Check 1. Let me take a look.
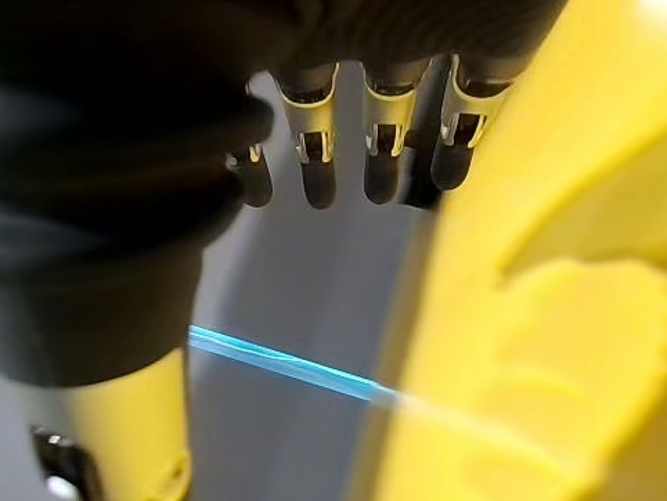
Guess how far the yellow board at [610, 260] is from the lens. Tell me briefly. Roughly 17.8 cm from the viewpoint.
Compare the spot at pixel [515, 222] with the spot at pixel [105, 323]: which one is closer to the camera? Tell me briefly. the spot at pixel [105, 323]
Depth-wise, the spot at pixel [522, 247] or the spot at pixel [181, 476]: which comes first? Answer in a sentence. The spot at pixel [181, 476] is closer.
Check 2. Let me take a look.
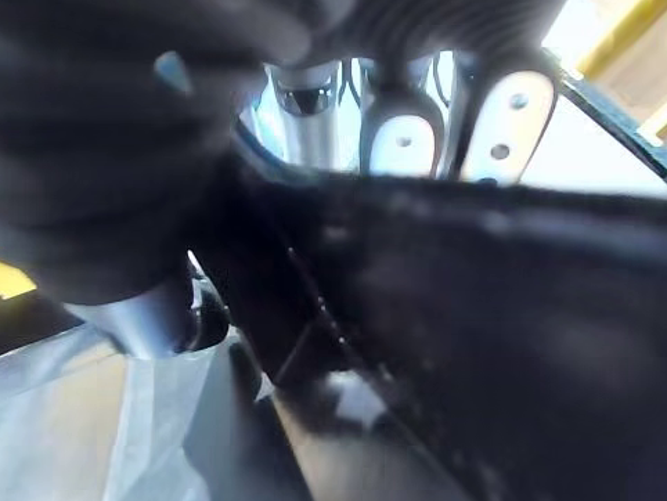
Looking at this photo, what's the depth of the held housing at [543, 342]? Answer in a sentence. It's roughly 7.5 cm from the lens.
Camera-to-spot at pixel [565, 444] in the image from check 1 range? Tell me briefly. About 16.2 cm from the camera.
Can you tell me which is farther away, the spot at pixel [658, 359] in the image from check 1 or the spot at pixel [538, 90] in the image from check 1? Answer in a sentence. The spot at pixel [538, 90] in the image from check 1 is further.
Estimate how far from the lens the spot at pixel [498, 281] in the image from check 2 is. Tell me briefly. Roughly 7.9 cm.
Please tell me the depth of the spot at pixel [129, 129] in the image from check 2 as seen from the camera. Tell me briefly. Roughly 5.0 cm from the viewpoint.
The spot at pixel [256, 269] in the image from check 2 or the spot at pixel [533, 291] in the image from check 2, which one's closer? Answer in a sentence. The spot at pixel [533, 291] in the image from check 2 is closer.
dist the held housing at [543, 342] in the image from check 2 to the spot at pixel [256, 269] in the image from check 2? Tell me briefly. Estimated: 6.1 cm.
